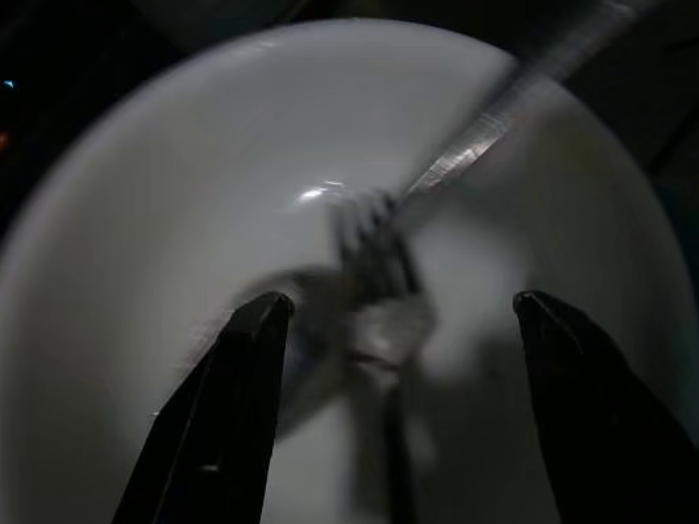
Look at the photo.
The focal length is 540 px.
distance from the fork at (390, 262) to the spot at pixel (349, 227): 1.4cm
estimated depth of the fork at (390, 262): 13.4cm
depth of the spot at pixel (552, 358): 9.0cm
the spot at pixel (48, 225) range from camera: 12.5cm
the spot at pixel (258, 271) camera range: 14.8cm
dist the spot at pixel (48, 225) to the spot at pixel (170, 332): 4.2cm
